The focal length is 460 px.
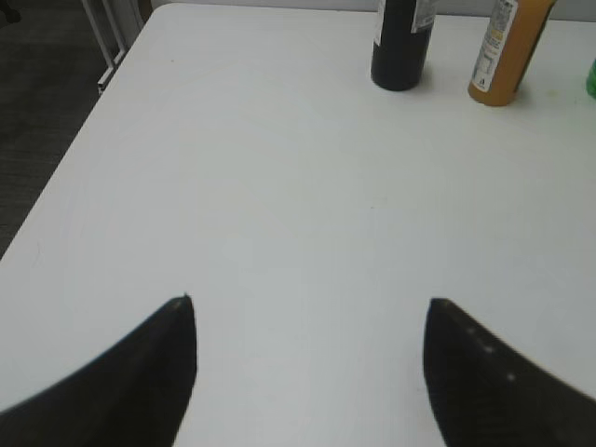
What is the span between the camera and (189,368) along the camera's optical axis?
4.51 inches

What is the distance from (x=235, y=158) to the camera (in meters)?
0.458

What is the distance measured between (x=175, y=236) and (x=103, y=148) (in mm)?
145

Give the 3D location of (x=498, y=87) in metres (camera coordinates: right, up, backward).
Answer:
(0.214, 0.129, -0.493)

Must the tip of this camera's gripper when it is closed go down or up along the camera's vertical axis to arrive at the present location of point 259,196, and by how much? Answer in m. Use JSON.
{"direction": "up", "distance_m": 0.046}

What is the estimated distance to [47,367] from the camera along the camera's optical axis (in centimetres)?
32.7

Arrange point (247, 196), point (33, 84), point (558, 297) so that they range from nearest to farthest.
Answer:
point (558, 297) → point (247, 196) → point (33, 84)

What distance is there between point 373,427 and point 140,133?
0.360 meters

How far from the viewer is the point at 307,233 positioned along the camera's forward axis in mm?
398

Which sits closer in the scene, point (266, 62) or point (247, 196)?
point (247, 196)

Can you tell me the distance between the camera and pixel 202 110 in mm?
508

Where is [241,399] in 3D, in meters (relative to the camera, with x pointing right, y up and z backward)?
(-0.038, -0.129, -0.311)

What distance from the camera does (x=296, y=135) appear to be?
0.481 meters

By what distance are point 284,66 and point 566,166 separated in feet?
1.077

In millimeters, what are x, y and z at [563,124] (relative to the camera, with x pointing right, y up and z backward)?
(282, 89, -490)

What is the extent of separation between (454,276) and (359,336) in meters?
0.095

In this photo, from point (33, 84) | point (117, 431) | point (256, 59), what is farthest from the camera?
point (33, 84)

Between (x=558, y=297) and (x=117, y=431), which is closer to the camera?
(x=117, y=431)

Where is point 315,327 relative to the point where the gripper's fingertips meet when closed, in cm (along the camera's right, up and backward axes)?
(1.0, -5.4, -22.2)

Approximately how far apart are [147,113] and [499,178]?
1.219ft

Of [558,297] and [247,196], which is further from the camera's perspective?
[247,196]

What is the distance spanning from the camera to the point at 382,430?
298mm

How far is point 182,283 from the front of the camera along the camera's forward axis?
367mm

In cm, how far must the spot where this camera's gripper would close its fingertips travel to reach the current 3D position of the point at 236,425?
21.5

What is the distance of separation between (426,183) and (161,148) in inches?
10.49

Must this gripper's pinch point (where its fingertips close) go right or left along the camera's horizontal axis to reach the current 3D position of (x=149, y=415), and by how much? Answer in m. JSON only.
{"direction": "left", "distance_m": 0.032}

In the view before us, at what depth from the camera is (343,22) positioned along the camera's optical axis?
629 millimetres
